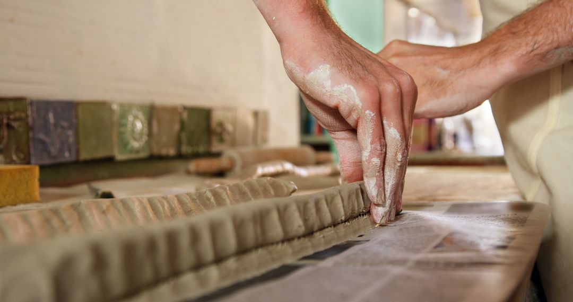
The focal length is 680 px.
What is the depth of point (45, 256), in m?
0.57
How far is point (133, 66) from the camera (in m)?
1.52
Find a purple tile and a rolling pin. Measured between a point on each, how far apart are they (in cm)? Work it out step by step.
Purple tile: at (52, 131), depth ≈ 129.7 cm
Rolling pin: at (258, 157), depth ≈ 160.4 cm
Gap in the image plane ≈ 38.5 cm
Depth gap = 160.4 - 129.7 = 30.7 cm
Distance = sqrt(gap in the image plane^2 + depth gap^2) = sqrt(38.5^2 + 30.7^2) = 49.2 cm
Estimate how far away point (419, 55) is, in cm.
103.7
